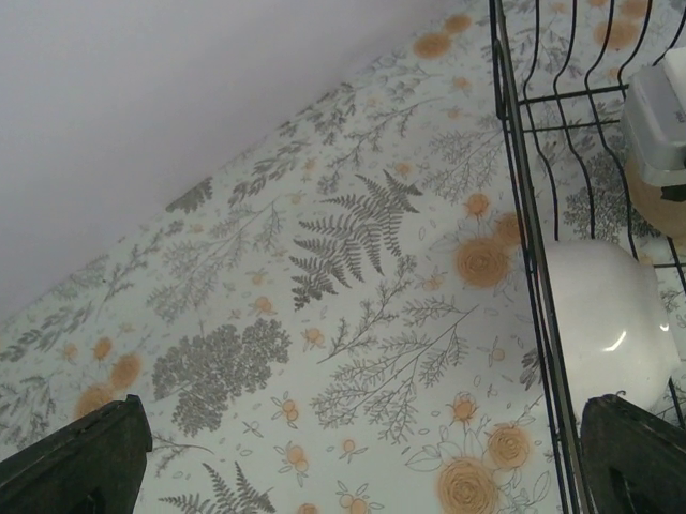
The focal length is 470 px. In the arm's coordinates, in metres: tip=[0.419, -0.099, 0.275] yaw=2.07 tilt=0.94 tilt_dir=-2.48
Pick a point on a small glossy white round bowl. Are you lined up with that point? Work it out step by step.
Small glossy white round bowl: at (620, 352)
Going straight down, the gripper lands at: (447, 477)
Error right in the image ≈ 0.098 m
Error up in the image ≈ 0.050 m
Image right, in the arm's axes = (cos(yaw), sin(yaw)) = (cos(2.07), sin(2.07)) = (-0.479, 0.878)
Image up, in the arm's axes = (-sin(yaw), cos(yaw)) = (-0.878, -0.479)
Move = error right × image right + error up × image up = 0.098 × (-0.479, 0.878) + 0.050 × (-0.878, -0.479) = (-0.091, 0.062) m
New position = tip + move = (0.419, -0.099) + (-0.091, 0.062) = (0.328, -0.037) m
Distance to move = √((-0.091)² + 0.062²) = 0.110 m
Lined up (within 0.02 m)? 0.110 ≥ 0.02, so no
